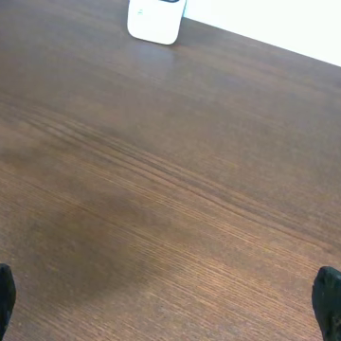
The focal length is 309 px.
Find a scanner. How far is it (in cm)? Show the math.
Location: (156, 17)
Endpoints: (127, 22), (180, 22)
Apparent span = 180 - 127 = 53 px
Physical span ≈ 9.3 cm
Depth = focal length * physical span / apparent span = 309 * 9.3 / 53 = 54.2 cm
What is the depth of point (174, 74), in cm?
49.6
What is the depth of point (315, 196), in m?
0.365
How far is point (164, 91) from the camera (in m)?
0.462
